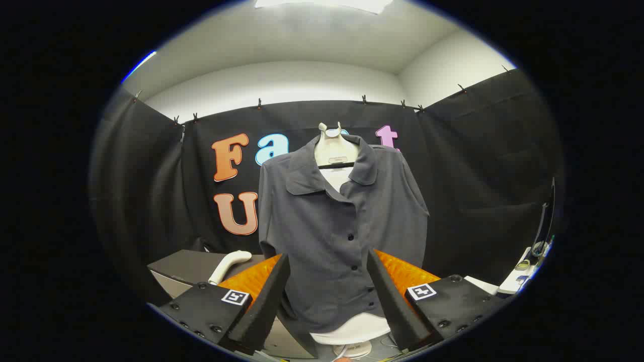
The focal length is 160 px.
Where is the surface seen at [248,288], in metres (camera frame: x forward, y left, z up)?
(0.071, 0.049, -0.076)

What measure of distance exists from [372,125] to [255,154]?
0.864 meters

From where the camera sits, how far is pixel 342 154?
423 millimetres

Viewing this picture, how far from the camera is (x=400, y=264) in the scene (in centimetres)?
10.0

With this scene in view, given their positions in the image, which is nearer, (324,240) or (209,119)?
(324,240)

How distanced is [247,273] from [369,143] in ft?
3.749

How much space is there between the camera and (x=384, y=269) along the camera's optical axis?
0.097 metres

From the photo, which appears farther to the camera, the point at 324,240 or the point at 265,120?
the point at 265,120

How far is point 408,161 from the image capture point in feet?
3.656

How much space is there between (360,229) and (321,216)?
0.323 feet

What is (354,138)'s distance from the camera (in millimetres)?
438

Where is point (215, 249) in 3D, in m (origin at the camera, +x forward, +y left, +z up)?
(0.924, 0.863, -0.589)

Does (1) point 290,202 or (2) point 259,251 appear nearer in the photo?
(1) point 290,202

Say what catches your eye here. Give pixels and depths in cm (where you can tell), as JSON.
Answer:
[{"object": "pale dress form", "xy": [334, 145], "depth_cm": 43.1}, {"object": "dark desk", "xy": [183, 266]}, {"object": "dark grey button-up shirt", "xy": [342, 226], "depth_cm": 35.8}, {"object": "white steamer", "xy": [223, 266]}]

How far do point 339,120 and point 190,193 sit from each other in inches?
49.57

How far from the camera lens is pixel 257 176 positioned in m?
0.990

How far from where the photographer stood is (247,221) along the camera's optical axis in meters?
0.985

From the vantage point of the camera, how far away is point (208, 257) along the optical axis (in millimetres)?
491
